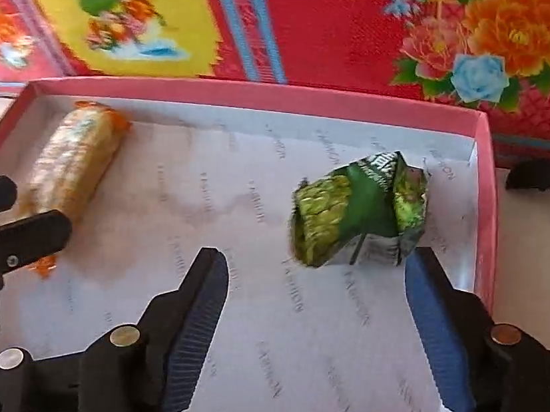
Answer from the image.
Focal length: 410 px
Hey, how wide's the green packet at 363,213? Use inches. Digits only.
1.8
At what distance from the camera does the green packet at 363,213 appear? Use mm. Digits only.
137
